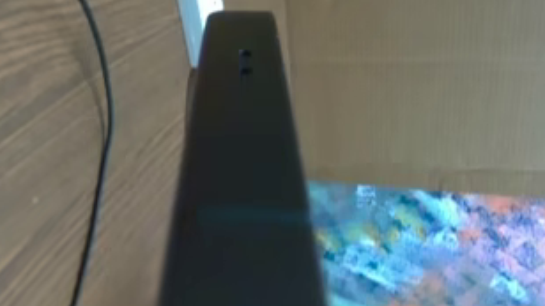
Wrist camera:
- Distance of the spot at (285, 267) from the lens?
Options: 0.067 m | 0.034 m | 0.048 m
- 0.067 m
- Report the depth value at the spot at (409, 269).
Options: 0.488 m | 5.070 m | 2.324 m | 1.066 m
- 1.066 m
- Quick one: depth of the spot at (174, 43)?
Options: 0.303 m | 1.084 m | 0.161 m | 0.573 m
- 0.573 m
- distance from camera to the spot at (269, 278)?
Options: 0.258 m | 0.066 m | 0.130 m
- 0.066 m
- Distance from the spot at (409, 269) to the spot at (521, 190)?
Options: 0.247 m | 0.364 m
- 0.247 m
